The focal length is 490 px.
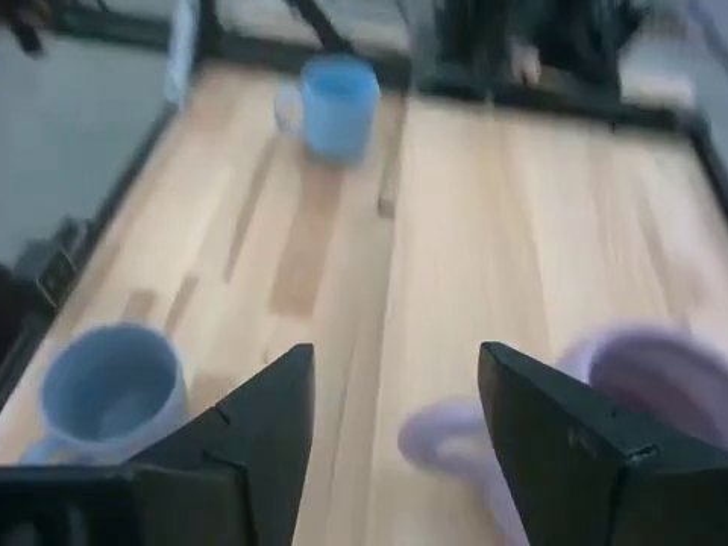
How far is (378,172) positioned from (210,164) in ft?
0.681

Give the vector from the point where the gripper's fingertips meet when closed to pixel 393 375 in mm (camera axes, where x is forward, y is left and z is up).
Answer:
(188, -10, -43)

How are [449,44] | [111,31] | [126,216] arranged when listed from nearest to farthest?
[126,216] → [449,44] → [111,31]

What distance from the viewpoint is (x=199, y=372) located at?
0.434 m

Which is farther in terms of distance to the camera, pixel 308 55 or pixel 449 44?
pixel 308 55

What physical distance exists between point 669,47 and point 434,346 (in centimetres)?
350.9

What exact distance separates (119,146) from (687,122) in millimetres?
841

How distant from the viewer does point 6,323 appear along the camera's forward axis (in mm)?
439

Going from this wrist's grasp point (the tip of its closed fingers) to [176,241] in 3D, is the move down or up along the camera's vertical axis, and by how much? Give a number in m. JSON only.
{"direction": "up", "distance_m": 0.052}

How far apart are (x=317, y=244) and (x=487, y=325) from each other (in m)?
0.258

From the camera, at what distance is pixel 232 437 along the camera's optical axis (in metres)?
0.064

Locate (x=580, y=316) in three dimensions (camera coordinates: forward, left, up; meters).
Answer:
(0.343, -0.149, -0.030)

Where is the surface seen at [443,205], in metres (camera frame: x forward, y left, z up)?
(0.388, -0.062, 0.053)

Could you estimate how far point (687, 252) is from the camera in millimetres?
609

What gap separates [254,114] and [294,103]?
6.1 centimetres

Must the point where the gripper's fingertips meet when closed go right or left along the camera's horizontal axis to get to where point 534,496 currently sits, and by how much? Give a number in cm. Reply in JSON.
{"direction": "right", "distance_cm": 2.1}

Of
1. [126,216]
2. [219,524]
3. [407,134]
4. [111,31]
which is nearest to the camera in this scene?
[219,524]

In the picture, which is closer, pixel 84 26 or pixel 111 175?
pixel 111 175

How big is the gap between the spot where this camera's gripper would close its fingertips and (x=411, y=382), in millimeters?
193

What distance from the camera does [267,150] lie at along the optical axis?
0.621m

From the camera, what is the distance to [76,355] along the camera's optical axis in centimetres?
33.8

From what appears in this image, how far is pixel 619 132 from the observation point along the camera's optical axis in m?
0.747

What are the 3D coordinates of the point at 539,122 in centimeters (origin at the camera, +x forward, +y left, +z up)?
(47.6, -16.7, 14.5)

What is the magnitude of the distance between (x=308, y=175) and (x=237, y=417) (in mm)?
557

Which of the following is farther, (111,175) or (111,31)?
(111,31)

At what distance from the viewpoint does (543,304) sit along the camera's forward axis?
0.345 m

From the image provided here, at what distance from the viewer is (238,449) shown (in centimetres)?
6.0
